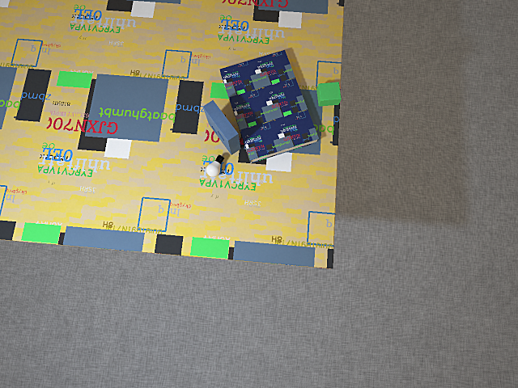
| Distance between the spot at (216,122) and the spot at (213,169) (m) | 0.104 |
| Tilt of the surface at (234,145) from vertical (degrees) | 0 |
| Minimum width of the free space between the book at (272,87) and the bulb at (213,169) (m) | 0.054 |
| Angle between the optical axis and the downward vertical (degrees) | 13 |
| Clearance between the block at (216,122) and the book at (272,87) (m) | 0.011 |
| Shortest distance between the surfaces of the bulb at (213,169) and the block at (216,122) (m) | 0.019 |
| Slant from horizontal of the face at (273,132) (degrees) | 0 |
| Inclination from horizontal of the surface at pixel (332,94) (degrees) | 2 |
